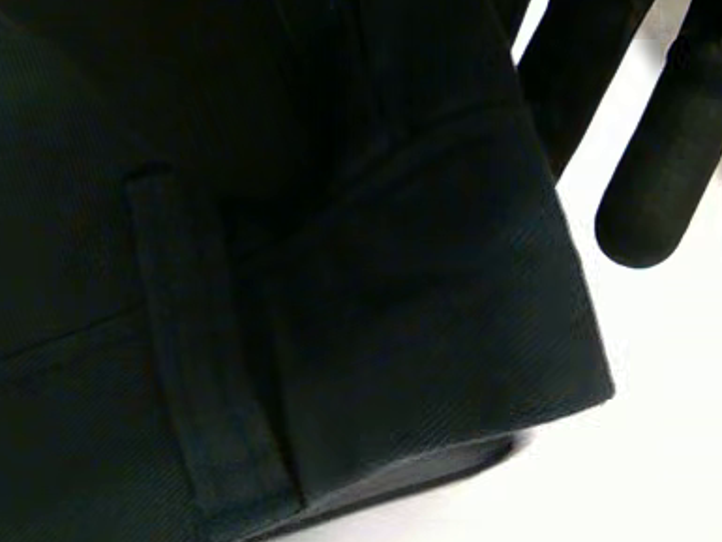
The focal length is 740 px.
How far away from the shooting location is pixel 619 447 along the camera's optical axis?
13.56 inches

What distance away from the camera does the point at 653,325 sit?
416 millimetres

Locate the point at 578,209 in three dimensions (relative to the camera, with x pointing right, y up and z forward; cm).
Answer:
(12.7, 3.6, 42.3)

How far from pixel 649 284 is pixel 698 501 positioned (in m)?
0.130

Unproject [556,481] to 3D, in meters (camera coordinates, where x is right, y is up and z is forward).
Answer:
(0.082, -0.088, 0.308)

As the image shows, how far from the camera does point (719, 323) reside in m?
0.472

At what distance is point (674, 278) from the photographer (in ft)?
1.506

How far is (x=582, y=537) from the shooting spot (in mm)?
302

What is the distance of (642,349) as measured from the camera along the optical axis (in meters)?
0.396

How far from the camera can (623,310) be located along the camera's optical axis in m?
0.404

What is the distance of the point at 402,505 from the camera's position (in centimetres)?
25.7

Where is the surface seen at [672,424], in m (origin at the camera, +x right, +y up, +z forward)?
(0.164, -0.081, 0.380)

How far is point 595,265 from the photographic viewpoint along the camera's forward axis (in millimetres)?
407
